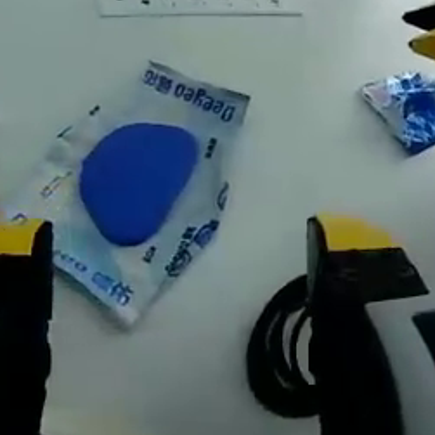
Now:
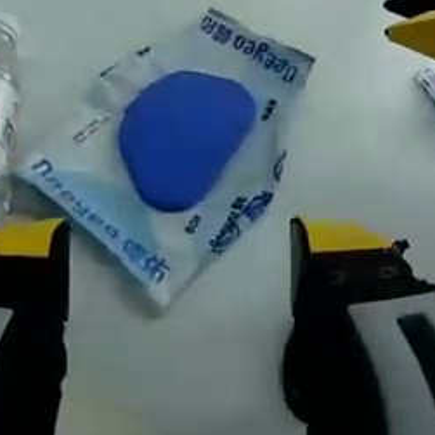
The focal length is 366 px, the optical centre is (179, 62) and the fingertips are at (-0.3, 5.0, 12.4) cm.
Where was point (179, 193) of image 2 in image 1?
[135, 229]
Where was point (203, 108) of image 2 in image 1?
[151, 153]
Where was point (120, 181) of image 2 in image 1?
[84, 224]
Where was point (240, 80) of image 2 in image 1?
[182, 125]
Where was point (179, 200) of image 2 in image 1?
[136, 235]
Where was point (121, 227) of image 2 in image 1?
[89, 262]
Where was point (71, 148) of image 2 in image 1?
[40, 201]
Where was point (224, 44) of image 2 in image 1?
[166, 93]
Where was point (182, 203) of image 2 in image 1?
[139, 237]
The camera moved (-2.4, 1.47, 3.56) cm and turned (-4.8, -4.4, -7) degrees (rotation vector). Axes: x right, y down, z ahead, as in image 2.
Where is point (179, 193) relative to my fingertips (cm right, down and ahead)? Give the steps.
In image 1: (135, 229)
Lens distortion: too large to triangulate
Estimated depth ~ 19.8 cm
Right of the camera ~ 0.0 cm
Down from the camera ~ 7.4 cm
Offset = (right, down, depth) - fingertips = (0.0, 7.4, 19.8) - (-0.3, 5.0, 12.4) = (0.3, 2.4, 7.4) cm
Is that point where the fingertips would close? no
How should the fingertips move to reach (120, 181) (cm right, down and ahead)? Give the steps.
In image 1: (84, 224)
Lens distortion: too large to triangulate
Estimated depth ~ 19.7 cm
Right of the camera ~ -3.4 cm
Down from the camera ~ 6.7 cm
Offset = (right, down, depth) - fingertips = (-3.4, 6.7, 19.7) - (-0.3, 5.0, 12.4) = (-3.1, 1.7, 7.3) cm
Is that point where the fingertips would close? no
